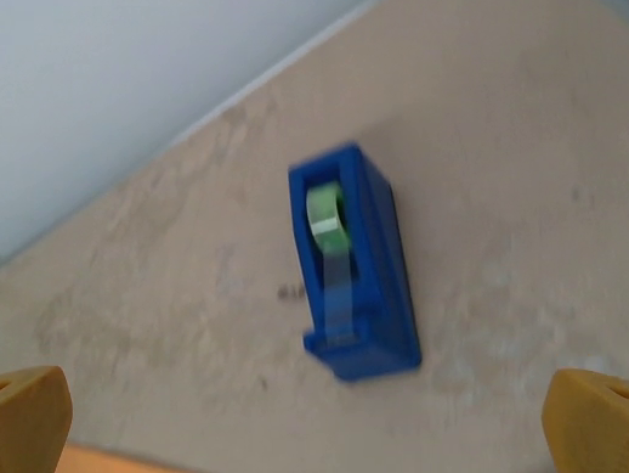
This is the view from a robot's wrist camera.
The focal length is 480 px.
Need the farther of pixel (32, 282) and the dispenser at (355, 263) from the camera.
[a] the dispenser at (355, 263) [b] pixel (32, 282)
[b]

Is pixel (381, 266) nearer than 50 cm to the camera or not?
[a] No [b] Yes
[b]

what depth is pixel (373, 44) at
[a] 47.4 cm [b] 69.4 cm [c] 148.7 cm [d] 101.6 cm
[a]

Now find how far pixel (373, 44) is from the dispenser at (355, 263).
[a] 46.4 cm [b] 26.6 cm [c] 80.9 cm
[b]

